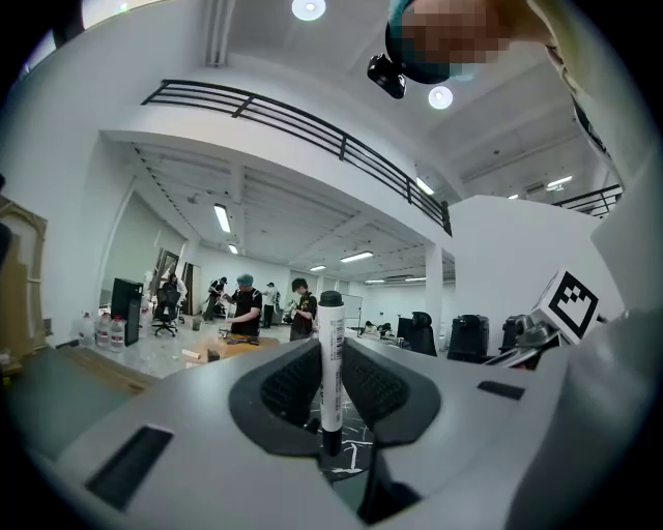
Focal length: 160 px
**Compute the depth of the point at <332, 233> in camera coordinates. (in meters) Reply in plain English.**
The depth is 3.48 m.

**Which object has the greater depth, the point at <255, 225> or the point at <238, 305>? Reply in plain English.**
the point at <255, 225>

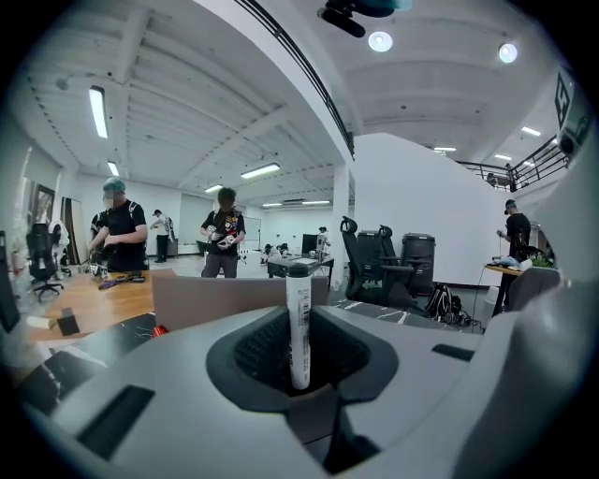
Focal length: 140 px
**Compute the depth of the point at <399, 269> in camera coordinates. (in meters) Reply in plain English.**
The depth is 0.95 m.

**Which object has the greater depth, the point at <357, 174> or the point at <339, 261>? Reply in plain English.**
the point at <357, 174>

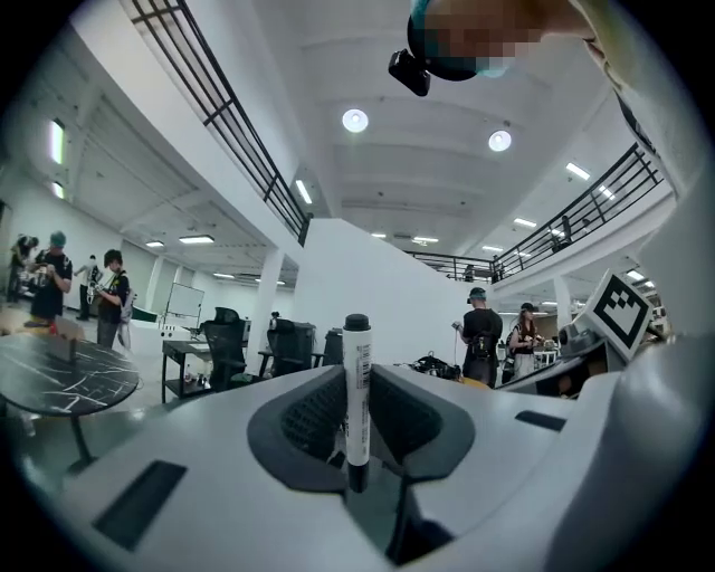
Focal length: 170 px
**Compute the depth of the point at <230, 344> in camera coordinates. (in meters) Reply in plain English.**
The depth is 1.59 m.

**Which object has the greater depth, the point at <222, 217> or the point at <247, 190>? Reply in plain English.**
the point at <222, 217>

